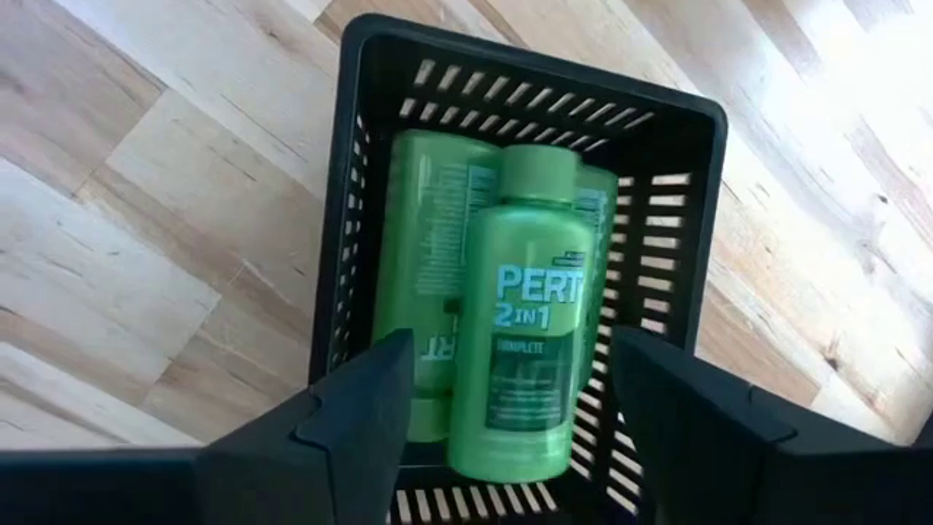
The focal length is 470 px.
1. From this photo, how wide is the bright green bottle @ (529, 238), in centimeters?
roughly 3.6 centimeters
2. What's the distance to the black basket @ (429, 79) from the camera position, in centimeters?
roughly 12.8 centimeters
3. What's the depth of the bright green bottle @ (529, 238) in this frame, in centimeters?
roughly 13.4 centimeters
